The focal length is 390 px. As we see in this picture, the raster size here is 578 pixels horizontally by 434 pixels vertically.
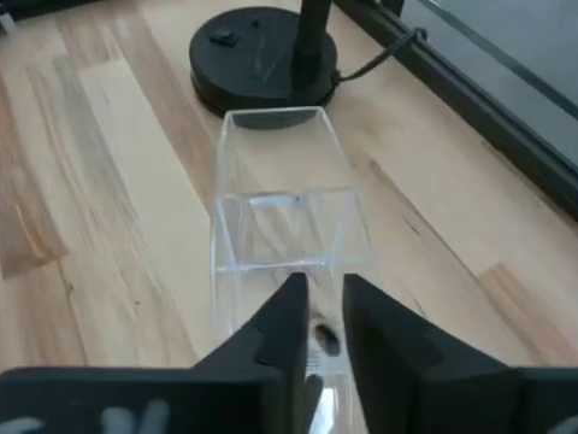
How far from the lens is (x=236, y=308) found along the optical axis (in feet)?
0.77

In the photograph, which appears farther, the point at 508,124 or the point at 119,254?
the point at 508,124

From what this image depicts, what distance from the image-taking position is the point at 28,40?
36.8 centimetres

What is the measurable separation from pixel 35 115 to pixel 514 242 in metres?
0.38

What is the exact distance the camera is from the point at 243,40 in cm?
32.7

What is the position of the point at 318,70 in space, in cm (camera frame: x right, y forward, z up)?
(2.4, 31.6, 11.9)

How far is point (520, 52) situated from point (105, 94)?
207.4 centimetres

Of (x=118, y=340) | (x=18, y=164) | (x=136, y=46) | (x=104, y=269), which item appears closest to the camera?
(x=118, y=340)

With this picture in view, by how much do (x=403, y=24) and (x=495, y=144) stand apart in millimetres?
149

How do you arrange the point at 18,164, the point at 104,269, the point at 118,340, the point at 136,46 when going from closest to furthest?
1. the point at 118,340
2. the point at 104,269
3. the point at 18,164
4. the point at 136,46

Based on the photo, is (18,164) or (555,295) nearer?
(555,295)

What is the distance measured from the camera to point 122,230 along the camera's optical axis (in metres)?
0.26

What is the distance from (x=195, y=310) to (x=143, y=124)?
165mm

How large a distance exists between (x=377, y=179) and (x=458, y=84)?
11.9 cm

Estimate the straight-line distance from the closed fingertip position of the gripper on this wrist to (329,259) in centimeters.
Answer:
14.3

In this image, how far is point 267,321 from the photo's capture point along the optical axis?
0.07 m

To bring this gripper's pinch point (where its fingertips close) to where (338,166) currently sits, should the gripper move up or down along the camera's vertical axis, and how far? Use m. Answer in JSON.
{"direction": "up", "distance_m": 0.057}

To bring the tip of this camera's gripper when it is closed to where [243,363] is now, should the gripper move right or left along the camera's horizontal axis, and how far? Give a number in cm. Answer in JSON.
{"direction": "left", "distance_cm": 1.7}

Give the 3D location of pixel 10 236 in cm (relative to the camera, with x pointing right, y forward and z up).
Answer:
(-18.4, 25.5, -1.3)

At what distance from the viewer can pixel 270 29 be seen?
33.6cm

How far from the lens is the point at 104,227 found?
261mm

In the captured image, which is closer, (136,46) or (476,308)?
(476,308)

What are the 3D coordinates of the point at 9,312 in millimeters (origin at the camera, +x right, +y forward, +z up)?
(-166, 228, -57)

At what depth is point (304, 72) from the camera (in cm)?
31.3

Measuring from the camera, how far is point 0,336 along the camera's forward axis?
0.22 meters

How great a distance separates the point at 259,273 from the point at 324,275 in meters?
0.04

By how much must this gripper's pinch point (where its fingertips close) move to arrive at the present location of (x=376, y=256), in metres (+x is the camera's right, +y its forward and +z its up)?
(0.047, 0.148, -0.007)
